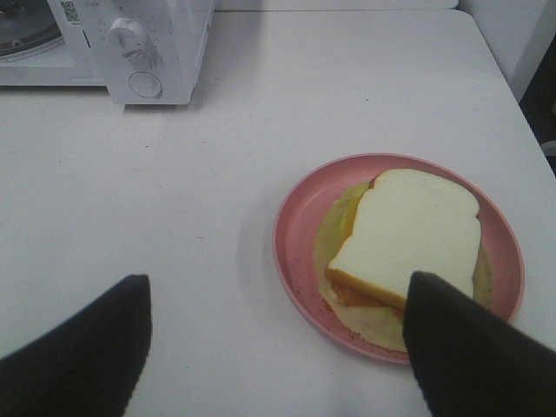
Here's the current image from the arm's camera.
Prompt: Give me the range from the camera to the spot at (429, 146).
Response: 49.5 centimetres, roughly.

Prompt: Give me the range from the camera to the spot at (410, 52).
Response: 61.4 centimetres, roughly.

Prompt: Give me the range from the camera to the spot at (71, 357).
Response: 7.7 centimetres, roughly.

Prompt: Give me the range from the camera to the spot at (41, 39).
Response: 54.1 centimetres, roughly.

Prompt: Give me the range from the camera to the spot at (266, 185).
Response: 46.2 centimetres, roughly.

